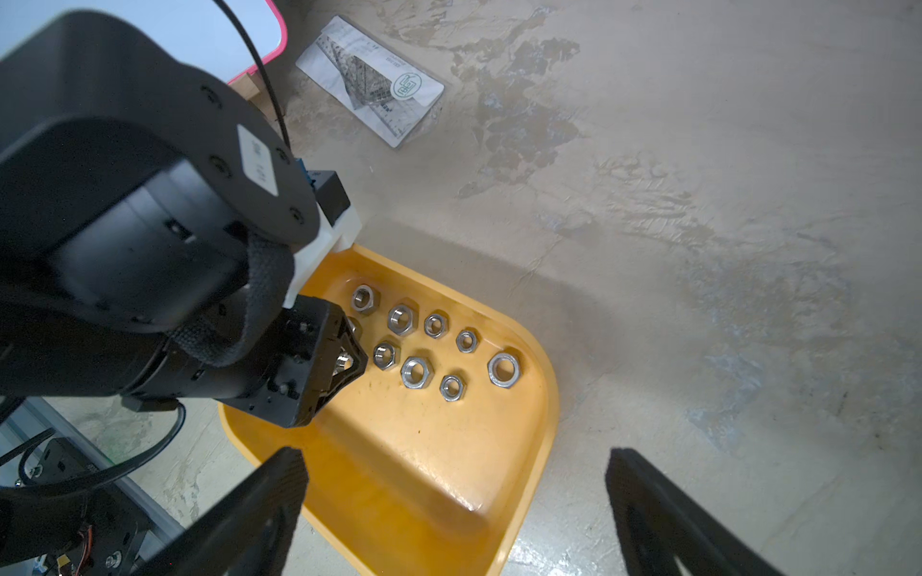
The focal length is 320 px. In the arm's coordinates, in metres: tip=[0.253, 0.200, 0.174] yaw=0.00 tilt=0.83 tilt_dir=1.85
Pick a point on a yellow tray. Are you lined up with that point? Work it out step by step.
Yellow tray: pixel (424, 469)
Going straight down, the gripper lands at: (520, 430)
Offset right in the image ≈ -0.079 m
Offset up in the image ≈ -0.029 m
Image right, in the arm's axes = (cos(yaw), sin(yaw)) = (cos(0.00), sin(0.00)) = (1.000, 0.000)
Image up, in the arm's axes = (-sin(yaw), cos(yaw)) = (0.000, 1.000)
Move = offset right * image right + offset up * image up = -0.079 * (1.000, 0.000) + (-0.029) * (0.000, 1.000) = (-0.079, -0.029) m
New position = tip + move = (0.253, 0.200) + (-0.079, -0.029) = (0.174, 0.171) m
Length of the move = sqrt((-0.079)^2 + (-0.029)^2) = 0.084 m
Lined up (within 0.02 m)? 0.084 >= 0.02, so no
